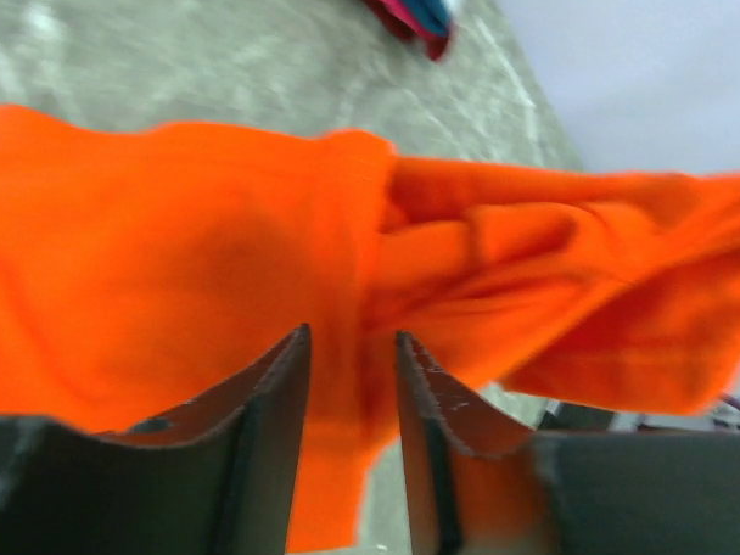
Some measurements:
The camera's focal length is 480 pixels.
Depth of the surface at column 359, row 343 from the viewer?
Relative to the camera, the surface at column 359, row 343 sits at a depth of 0.176 m.

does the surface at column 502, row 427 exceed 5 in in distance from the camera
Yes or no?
No.

